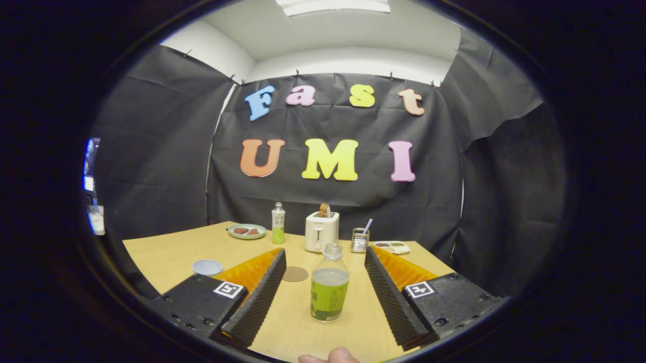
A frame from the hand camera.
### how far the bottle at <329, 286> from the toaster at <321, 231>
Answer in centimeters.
40.4 centimeters

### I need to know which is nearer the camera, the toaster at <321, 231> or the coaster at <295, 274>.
the coaster

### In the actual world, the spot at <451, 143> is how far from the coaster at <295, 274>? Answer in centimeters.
114.7 centimeters

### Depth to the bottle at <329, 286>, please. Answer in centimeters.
18.7 centimeters

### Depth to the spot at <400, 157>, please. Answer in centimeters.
86.1 centimeters

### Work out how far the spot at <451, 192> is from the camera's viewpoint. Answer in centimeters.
76.5 centimeters

